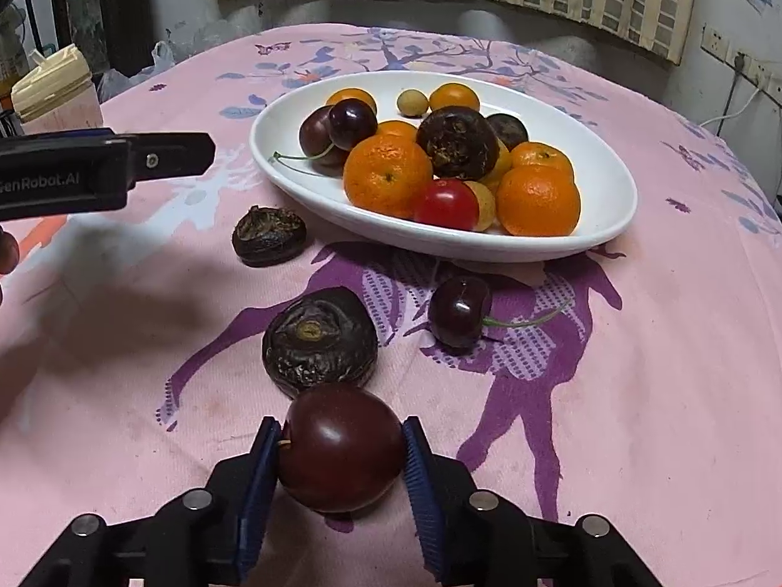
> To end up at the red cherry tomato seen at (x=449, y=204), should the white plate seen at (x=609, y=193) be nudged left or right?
Left
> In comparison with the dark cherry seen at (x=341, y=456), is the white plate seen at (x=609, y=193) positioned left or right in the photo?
Right
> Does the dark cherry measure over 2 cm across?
Yes
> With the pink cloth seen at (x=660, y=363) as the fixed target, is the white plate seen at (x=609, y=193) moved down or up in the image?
Down
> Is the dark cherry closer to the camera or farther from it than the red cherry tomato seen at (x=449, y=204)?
Closer
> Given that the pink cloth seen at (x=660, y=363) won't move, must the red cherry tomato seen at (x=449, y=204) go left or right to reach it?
Right
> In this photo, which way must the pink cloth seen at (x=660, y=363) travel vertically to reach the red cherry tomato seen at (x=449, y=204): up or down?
Up
